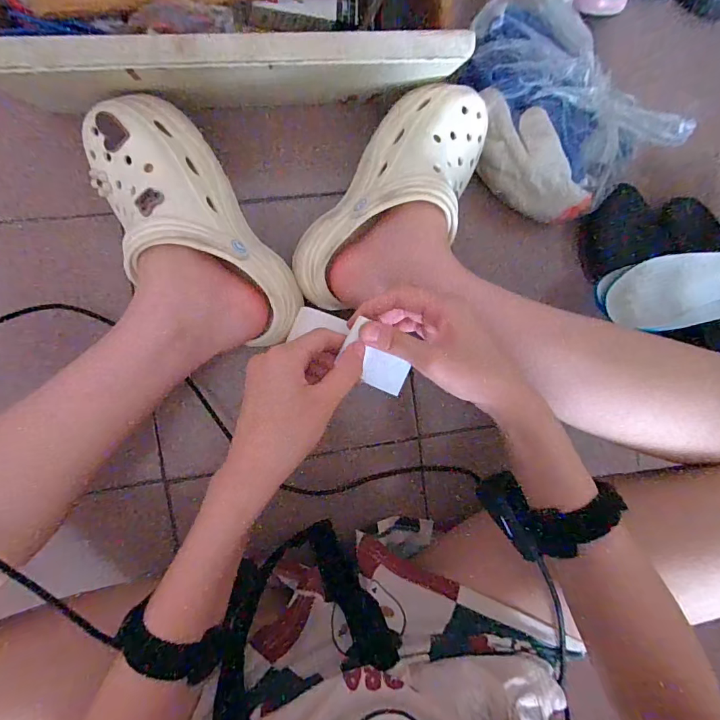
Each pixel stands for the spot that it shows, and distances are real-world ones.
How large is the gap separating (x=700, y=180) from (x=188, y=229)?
866 millimetres

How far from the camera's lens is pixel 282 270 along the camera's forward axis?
1.413 ft

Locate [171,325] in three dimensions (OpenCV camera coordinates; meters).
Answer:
(-0.164, -0.030, 0.360)

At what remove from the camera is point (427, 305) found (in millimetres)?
320

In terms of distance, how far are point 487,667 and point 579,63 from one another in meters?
0.571

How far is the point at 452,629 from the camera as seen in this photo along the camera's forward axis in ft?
1.261

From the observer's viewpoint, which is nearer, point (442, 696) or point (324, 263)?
point (442, 696)

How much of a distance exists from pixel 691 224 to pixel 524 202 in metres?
0.234

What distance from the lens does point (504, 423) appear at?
315 mm

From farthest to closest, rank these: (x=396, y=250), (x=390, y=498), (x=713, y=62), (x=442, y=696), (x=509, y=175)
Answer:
(x=713, y=62) > (x=390, y=498) > (x=509, y=175) > (x=396, y=250) > (x=442, y=696)

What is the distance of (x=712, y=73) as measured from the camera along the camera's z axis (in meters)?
0.670

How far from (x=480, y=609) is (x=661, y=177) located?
0.834 m

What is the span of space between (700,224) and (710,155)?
0.309 metres

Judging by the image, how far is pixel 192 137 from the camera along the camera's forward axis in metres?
0.390

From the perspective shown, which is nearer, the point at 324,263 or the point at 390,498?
the point at 324,263

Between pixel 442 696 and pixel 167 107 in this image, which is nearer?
pixel 442 696

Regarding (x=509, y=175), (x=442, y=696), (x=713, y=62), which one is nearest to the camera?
(x=442, y=696)

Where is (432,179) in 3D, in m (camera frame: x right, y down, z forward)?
(0.066, -0.167, 0.392)

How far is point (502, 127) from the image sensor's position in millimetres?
455

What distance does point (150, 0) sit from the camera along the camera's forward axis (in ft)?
1.128

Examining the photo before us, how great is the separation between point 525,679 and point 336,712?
0.544ft

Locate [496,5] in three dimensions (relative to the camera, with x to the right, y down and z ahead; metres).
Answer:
(0.147, -0.386, 0.464)

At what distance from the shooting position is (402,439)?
529mm
